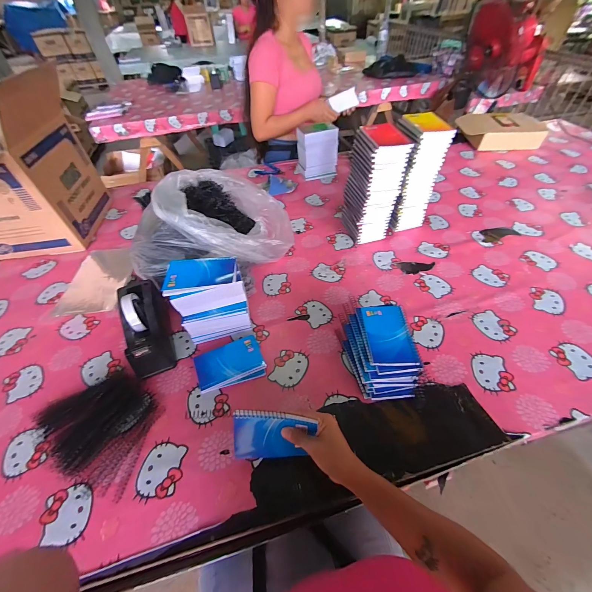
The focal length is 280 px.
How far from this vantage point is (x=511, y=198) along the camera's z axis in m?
1.024

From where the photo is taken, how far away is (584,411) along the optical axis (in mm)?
518

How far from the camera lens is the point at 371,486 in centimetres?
39.9

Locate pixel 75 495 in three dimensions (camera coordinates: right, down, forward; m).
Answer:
(-0.362, 0.330, 0.460)

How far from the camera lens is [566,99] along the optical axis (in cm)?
150.0

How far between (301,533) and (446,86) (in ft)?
9.363

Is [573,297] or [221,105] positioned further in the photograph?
[221,105]

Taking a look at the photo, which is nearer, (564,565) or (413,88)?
(564,565)

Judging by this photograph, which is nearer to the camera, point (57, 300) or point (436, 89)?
point (57, 300)

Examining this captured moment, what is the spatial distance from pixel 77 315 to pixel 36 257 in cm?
34.9

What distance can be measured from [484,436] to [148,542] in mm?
579

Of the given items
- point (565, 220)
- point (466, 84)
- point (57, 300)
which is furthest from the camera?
point (466, 84)

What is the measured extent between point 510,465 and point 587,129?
1.692m

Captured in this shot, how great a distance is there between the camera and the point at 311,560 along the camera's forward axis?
20.90 inches

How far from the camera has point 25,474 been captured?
0.487 meters

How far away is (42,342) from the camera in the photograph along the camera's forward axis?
676mm

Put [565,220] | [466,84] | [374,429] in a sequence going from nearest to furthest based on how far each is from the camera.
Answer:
[374,429]
[565,220]
[466,84]

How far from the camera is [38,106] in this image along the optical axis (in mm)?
759

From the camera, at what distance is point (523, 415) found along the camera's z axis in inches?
20.17

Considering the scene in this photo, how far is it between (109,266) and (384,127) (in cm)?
98.4

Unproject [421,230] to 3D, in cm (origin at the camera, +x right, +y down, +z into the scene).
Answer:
(40.5, -21.0, 89.3)

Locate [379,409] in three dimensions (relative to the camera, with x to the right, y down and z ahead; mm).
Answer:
(162, 219, 530)

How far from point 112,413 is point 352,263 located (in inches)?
25.94
